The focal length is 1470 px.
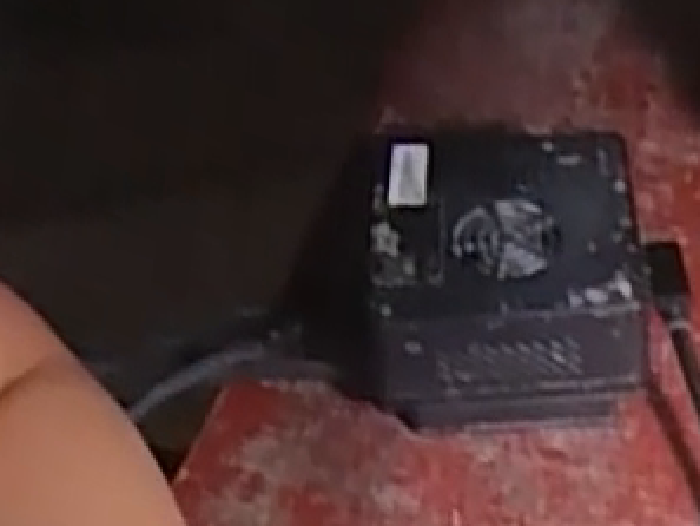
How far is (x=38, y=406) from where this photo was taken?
0.371 m

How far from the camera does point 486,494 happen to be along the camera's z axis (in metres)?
0.406

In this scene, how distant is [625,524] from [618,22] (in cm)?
21.3

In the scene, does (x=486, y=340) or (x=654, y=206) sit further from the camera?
(x=654, y=206)

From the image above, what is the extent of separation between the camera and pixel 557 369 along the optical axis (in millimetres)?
398

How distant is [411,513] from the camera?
405mm

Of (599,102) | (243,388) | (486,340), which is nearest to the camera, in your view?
(486,340)

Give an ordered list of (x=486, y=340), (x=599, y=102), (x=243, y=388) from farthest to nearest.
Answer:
(x=599, y=102) → (x=243, y=388) → (x=486, y=340)

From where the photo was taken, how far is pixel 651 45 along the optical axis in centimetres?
52.1

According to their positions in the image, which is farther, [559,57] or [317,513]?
[559,57]

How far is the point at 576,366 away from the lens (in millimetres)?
398

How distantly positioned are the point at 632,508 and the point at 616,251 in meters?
0.071

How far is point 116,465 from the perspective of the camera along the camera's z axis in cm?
36.7

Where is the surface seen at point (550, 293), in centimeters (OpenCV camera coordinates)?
(5.3, 0.8, 39.1)

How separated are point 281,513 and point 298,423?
3.0 cm

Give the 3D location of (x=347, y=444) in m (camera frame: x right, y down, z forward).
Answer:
(-0.001, 0.052, 0.425)

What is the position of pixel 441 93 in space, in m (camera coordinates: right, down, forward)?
(0.033, -0.061, 0.527)

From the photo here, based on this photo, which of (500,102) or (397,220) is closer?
(397,220)

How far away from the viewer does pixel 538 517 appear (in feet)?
1.314

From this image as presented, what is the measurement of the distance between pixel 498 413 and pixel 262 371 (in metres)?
0.072

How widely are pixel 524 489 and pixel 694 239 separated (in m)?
0.108
